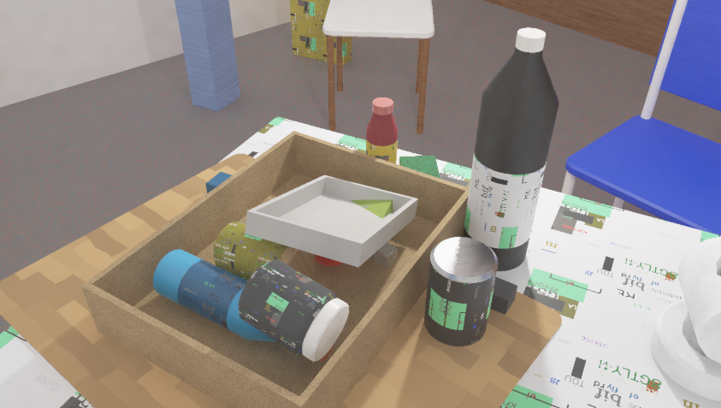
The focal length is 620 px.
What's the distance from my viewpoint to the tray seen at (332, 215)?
807 mm
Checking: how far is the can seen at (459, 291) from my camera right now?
663 mm
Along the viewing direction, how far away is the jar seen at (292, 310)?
610 mm
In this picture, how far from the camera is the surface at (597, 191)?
2357 mm
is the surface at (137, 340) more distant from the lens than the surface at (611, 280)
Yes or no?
no
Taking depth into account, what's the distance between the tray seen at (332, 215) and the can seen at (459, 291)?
217 mm
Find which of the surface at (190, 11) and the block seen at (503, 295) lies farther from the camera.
the surface at (190, 11)
